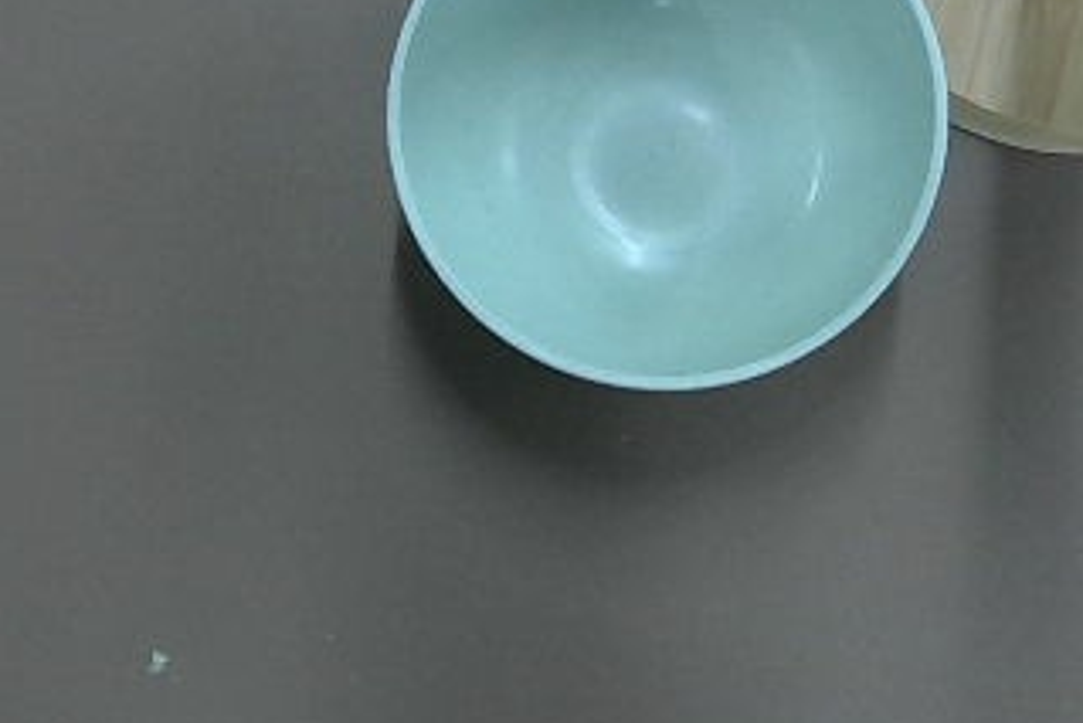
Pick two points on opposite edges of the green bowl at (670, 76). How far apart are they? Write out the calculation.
True size ≈ 13.3 cm
Edge pixels: (388, 117), (945, 117)
Size in the image = 945 - 388 = 557 px
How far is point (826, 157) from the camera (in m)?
0.407
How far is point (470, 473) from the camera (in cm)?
41.7
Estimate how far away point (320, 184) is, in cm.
43.4
